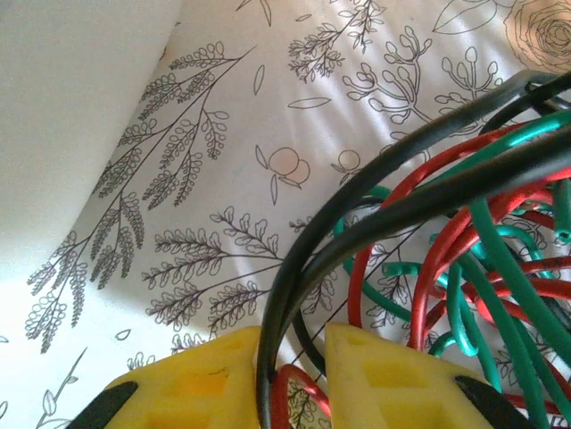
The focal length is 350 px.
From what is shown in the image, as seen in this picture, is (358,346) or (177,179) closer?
(358,346)

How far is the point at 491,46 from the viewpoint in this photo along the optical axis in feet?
0.389

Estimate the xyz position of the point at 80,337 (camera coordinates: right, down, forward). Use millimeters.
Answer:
(-59, 34, 97)

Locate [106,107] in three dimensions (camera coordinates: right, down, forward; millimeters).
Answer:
(-46, -27, 87)

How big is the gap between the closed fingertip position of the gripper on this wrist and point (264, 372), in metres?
0.013

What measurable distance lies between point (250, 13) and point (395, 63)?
53 millimetres

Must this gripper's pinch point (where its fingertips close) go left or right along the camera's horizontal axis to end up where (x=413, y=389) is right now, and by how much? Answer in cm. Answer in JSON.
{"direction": "right", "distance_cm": 2.0}

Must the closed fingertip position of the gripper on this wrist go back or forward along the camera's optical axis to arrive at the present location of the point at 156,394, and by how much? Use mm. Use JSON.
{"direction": "back", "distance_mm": 32}

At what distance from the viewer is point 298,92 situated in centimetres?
11.4

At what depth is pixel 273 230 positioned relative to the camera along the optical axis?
0.104 m

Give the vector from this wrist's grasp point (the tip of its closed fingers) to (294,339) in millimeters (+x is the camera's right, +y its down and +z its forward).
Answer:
(0, 1, 4)

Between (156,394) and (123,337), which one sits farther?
(123,337)

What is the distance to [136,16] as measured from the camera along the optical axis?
0.279ft

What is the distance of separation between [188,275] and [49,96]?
0.056 meters

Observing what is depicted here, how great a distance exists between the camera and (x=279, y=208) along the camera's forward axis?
0.106 metres

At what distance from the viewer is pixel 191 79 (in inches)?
4.50

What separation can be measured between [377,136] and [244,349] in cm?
7.5

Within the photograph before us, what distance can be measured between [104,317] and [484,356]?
10.6cm

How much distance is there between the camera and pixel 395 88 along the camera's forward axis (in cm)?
11.5

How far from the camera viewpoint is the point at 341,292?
0.331 feet

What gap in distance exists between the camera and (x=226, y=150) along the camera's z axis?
0.359ft

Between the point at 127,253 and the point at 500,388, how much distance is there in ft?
0.364

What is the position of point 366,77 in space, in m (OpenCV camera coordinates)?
(0.026, -0.046, 0.115)

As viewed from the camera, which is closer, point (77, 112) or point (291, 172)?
point (77, 112)

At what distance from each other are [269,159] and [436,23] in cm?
7.7
